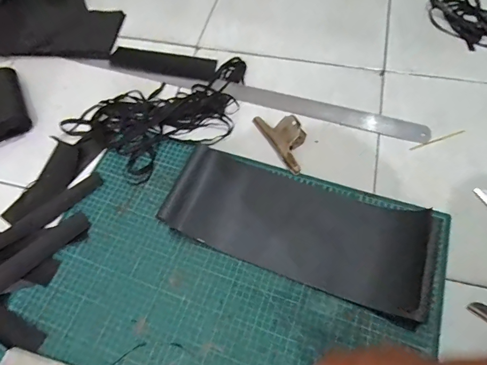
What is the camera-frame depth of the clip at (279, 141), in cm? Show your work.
Edge pixels: (256, 116), (299, 172)
Real span across the line of sight ≈ 12.6 cm
Apparent span = √((299 - 256)² + (172 - 116)²) = 71 px
Focal length ≈ 350 px
Depth = focal length · real span / apparent span = 350 · 12.6 / 71 = 62.1 cm
